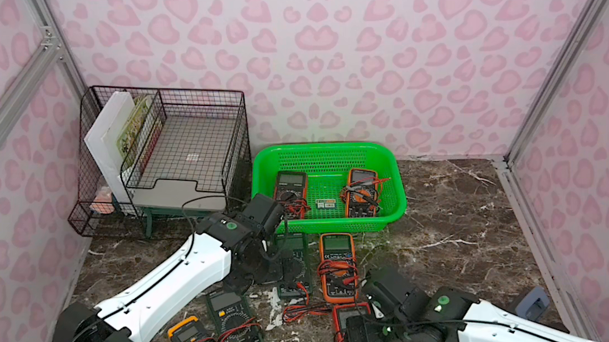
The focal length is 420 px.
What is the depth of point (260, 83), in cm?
107.4
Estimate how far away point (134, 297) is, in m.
0.482
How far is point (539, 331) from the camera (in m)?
0.506
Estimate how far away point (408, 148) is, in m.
1.253
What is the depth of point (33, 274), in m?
0.908
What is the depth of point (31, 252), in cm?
90.5
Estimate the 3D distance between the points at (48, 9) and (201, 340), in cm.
78.3
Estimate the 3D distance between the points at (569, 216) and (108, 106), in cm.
116.3
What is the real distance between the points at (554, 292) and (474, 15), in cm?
67.2
